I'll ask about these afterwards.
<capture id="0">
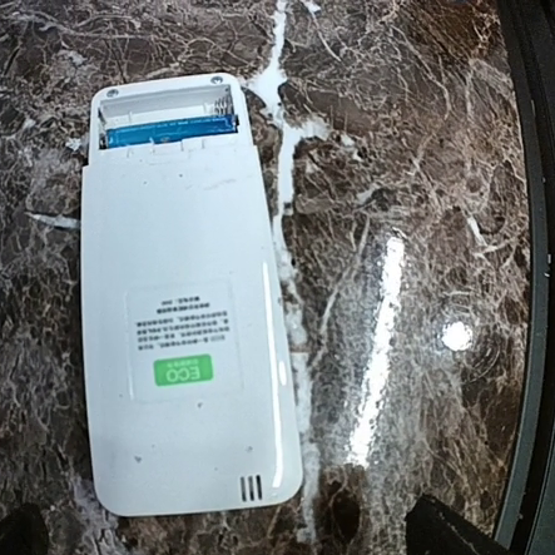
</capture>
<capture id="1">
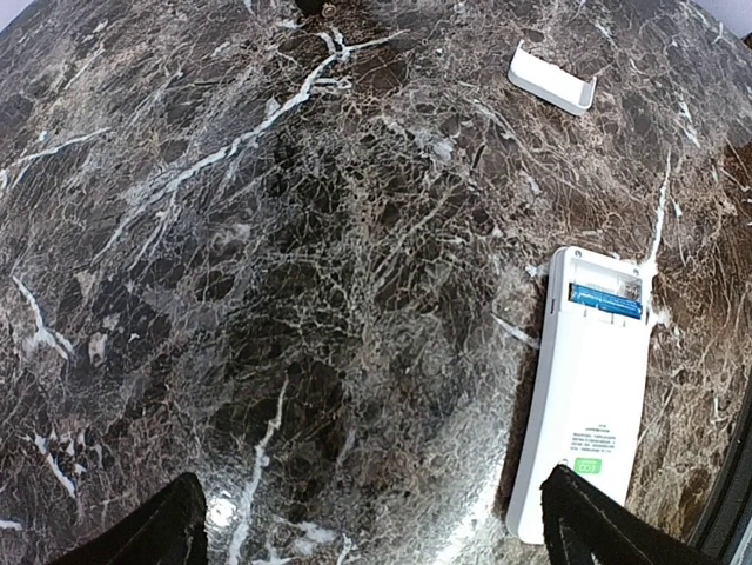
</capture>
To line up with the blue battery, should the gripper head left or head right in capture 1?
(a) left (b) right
(b)
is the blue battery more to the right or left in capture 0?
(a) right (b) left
(b)
